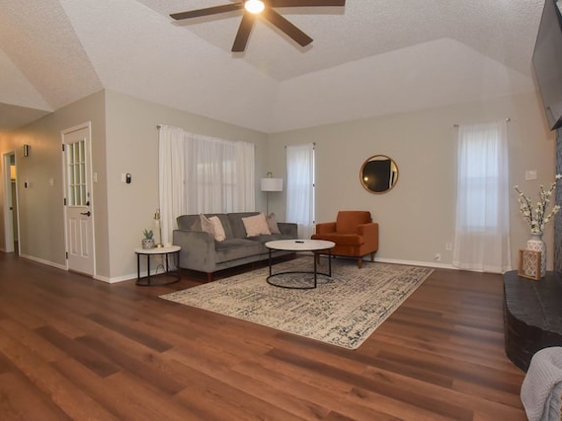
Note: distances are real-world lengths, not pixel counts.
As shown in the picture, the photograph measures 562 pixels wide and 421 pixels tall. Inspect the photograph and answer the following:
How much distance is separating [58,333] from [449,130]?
5.36m

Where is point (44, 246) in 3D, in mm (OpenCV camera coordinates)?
(-3990, 617, 5286)

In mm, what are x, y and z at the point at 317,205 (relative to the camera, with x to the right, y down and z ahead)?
(711, -97, 6035)

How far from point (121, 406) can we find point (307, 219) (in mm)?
4812

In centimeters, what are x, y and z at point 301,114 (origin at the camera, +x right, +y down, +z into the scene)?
(39, -181, 588)

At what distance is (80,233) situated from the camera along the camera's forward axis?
4.49 m

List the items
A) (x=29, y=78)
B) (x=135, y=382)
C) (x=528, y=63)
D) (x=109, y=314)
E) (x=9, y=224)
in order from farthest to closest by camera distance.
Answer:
1. (x=9, y=224)
2. (x=29, y=78)
3. (x=528, y=63)
4. (x=109, y=314)
5. (x=135, y=382)

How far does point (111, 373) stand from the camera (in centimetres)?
191

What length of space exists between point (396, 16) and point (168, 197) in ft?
12.3

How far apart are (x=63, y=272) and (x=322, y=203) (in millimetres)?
4367

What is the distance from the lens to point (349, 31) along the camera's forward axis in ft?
11.9

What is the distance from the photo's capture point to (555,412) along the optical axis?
1.17 meters

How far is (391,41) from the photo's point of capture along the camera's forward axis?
3.87 m

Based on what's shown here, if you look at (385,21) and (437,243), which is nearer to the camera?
(385,21)

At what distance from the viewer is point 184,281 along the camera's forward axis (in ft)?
13.6

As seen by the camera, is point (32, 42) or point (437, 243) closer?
point (32, 42)

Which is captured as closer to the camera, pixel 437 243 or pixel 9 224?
pixel 437 243

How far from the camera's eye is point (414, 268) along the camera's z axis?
15.5 feet

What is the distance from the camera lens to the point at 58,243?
4.95 m

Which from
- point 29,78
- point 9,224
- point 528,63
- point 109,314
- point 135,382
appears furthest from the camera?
point 9,224

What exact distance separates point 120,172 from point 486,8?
4.37m

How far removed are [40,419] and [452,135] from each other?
5.39m

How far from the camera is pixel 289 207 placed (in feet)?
21.0
